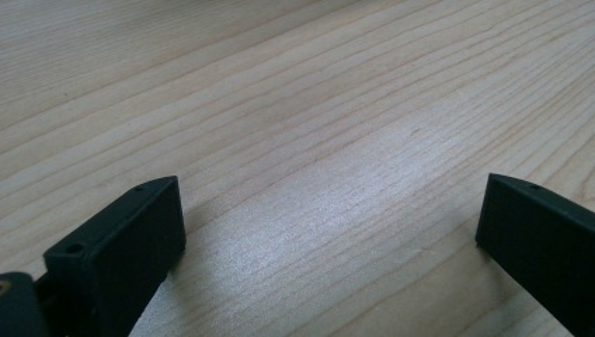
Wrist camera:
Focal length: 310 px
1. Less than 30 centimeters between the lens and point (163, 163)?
yes
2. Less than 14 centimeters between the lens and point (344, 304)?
yes
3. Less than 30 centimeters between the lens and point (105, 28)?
yes
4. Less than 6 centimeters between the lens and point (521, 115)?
no
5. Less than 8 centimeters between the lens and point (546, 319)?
no
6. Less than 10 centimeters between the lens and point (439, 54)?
no
